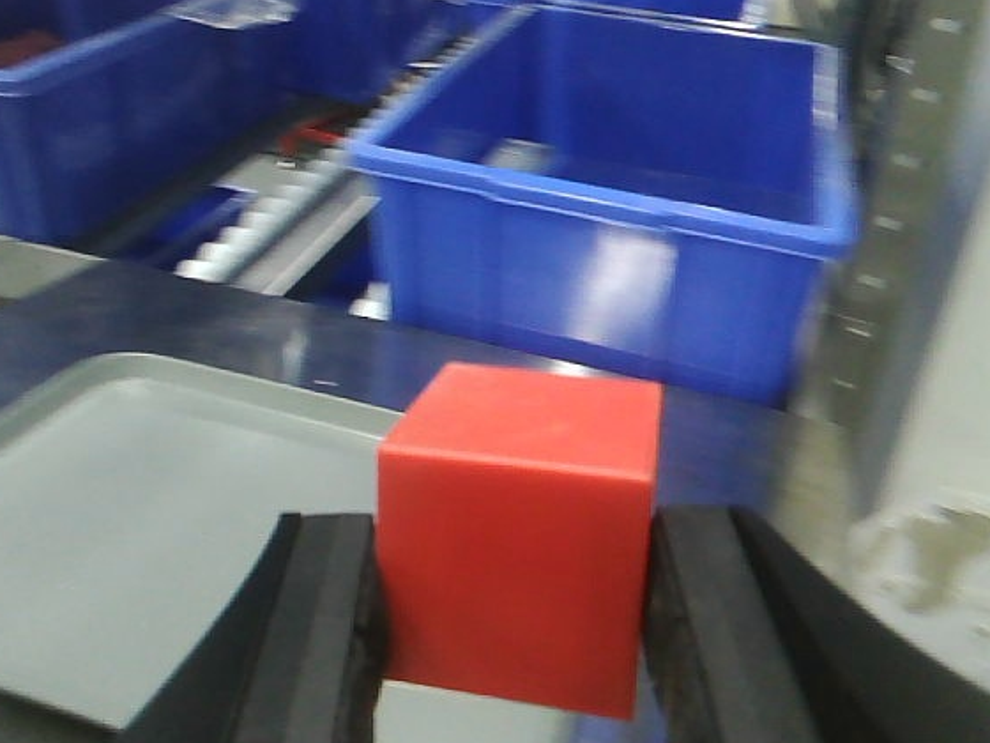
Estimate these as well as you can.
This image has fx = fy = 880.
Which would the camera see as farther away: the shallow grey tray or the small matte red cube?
shallow grey tray
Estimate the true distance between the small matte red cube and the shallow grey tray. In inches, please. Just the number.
16
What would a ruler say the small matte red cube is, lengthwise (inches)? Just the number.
2
